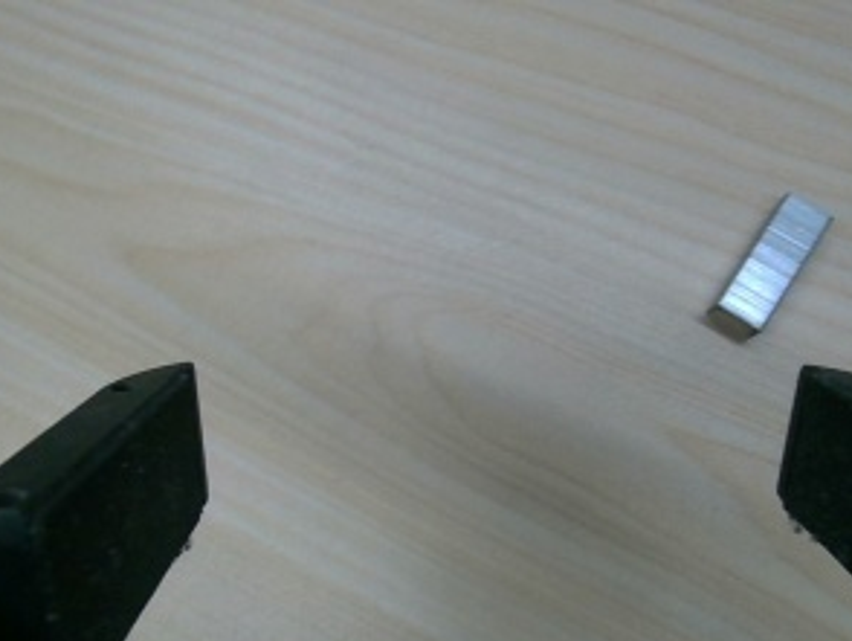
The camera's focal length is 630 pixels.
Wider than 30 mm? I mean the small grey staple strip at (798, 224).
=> no
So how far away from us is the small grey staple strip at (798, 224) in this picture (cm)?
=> approximately 15.8 cm
